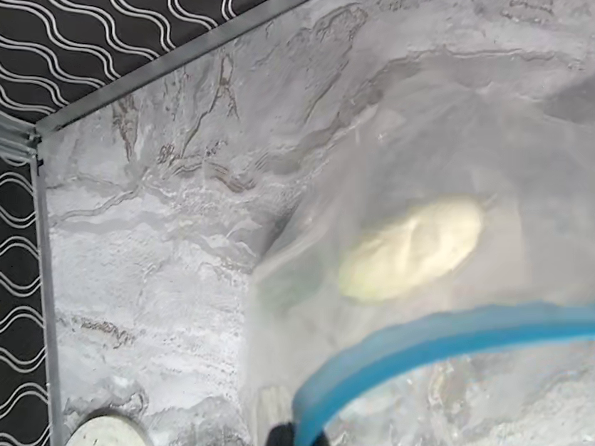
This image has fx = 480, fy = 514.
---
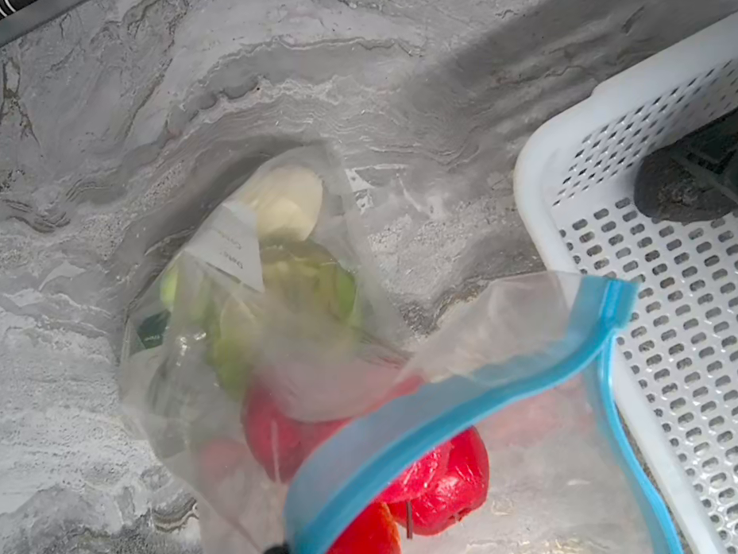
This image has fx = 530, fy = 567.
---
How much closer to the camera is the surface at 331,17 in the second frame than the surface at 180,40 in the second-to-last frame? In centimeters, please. 13.7 cm.
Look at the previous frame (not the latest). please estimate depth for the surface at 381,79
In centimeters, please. 42.7 cm.
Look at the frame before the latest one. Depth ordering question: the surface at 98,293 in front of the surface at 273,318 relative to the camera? No.
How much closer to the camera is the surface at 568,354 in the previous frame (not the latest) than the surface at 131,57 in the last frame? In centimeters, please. 5.5 cm.
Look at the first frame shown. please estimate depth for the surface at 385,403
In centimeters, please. 39.0 cm.
